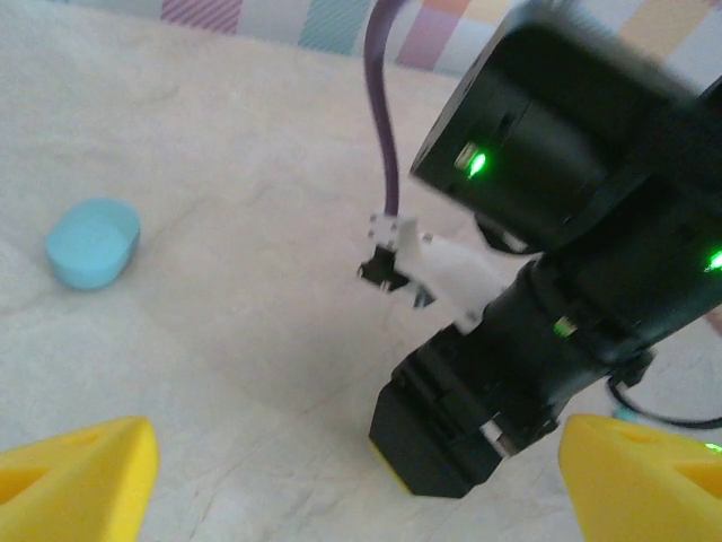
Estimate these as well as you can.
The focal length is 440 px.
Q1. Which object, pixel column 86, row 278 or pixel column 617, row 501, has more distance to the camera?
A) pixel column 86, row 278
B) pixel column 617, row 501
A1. A

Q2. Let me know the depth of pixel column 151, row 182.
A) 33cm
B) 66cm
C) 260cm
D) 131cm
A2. A

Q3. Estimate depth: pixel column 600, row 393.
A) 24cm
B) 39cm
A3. B

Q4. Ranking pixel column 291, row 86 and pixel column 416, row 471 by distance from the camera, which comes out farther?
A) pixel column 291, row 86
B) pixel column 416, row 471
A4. A

